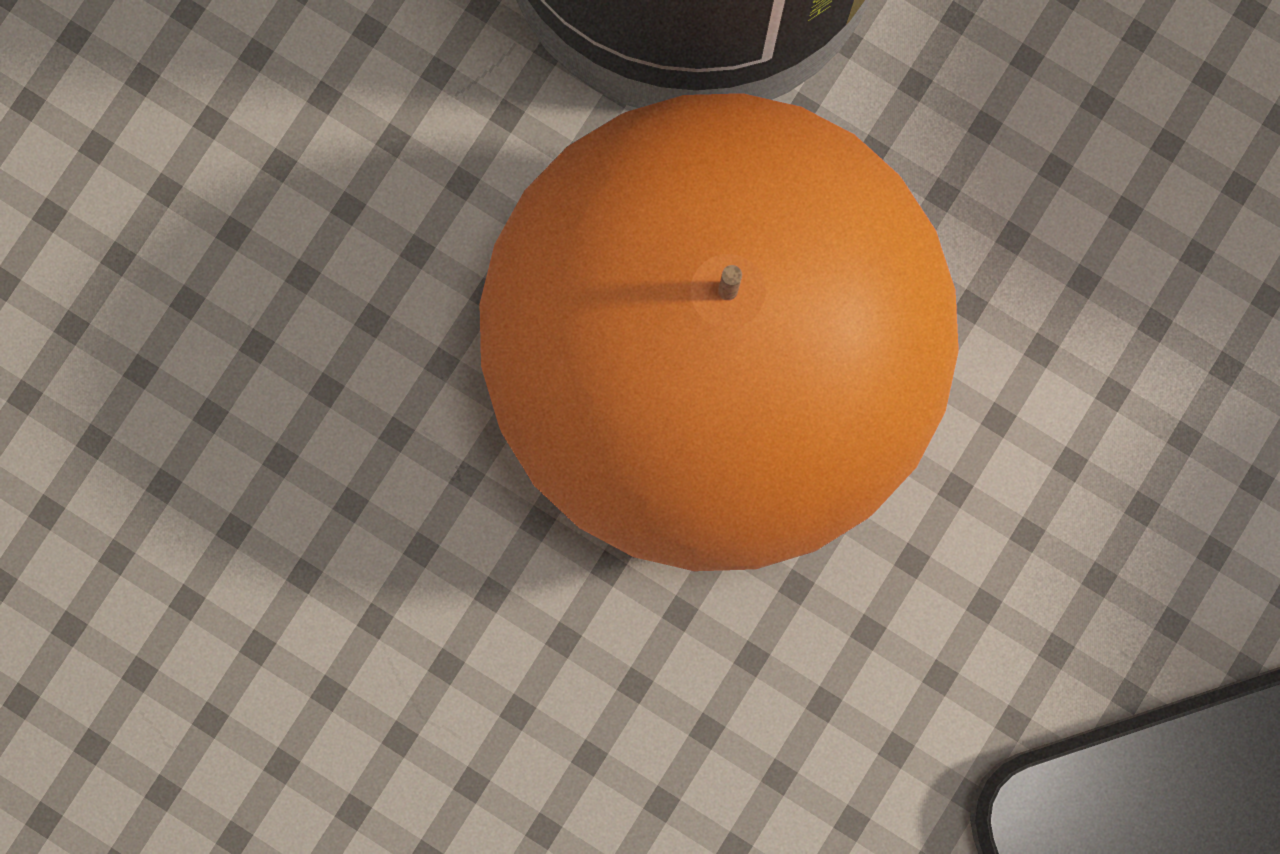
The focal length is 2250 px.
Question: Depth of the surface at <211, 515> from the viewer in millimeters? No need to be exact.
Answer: 342 millimeters

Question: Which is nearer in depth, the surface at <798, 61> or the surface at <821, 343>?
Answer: the surface at <821, 343>

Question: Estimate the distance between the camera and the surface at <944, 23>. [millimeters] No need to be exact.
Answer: 353 millimeters

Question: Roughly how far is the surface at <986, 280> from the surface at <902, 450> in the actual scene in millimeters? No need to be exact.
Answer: 58 millimeters

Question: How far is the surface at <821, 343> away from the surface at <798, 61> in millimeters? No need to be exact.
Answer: 66 millimeters

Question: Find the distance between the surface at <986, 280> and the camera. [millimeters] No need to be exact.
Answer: 348 millimeters

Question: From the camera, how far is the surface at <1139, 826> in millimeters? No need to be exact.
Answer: 329 millimeters

